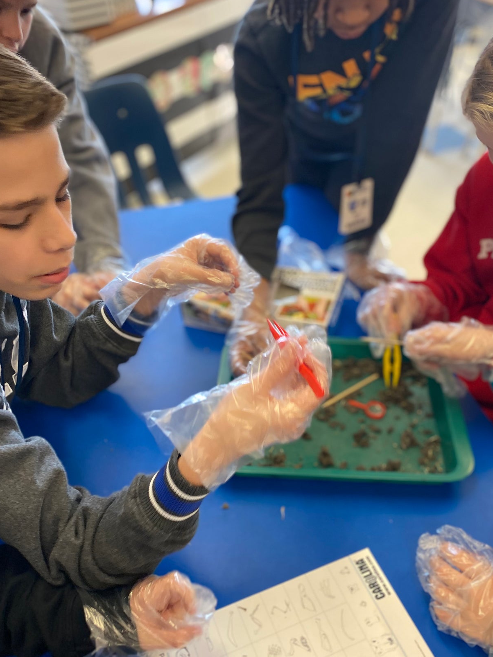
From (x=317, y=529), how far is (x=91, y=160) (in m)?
0.97

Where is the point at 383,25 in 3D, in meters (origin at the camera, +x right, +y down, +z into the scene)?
(0.26, -0.58, 1.10)

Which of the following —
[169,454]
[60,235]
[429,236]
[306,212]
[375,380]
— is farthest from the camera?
[429,236]

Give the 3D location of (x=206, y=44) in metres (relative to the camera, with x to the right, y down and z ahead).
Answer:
(-0.20, -1.44, 2.94)

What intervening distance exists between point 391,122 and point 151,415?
0.89 meters

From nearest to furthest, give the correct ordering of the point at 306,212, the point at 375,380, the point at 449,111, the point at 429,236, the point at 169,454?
the point at 169,454 < the point at 375,380 < the point at 306,212 < the point at 429,236 < the point at 449,111

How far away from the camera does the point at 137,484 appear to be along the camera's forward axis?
68 cm

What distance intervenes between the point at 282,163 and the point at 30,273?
2.45 ft

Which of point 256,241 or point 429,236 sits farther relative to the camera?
point 429,236

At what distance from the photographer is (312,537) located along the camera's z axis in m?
0.81

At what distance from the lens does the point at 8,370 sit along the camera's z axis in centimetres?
81

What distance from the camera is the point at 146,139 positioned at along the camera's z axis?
1.90 m

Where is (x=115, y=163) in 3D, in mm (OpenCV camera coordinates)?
(-623, -783, 2746)

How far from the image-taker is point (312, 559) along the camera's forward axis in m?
0.78

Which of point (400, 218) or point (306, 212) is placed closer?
point (306, 212)

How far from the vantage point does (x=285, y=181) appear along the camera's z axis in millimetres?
1325

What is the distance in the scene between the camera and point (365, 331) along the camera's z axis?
1.17 metres

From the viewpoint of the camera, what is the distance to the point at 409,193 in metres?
2.97

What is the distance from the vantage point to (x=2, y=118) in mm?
615

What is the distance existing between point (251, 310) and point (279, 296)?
170mm

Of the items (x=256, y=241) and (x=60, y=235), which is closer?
(x=60, y=235)

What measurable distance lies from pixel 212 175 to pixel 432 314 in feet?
7.38

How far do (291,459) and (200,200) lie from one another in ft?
2.95
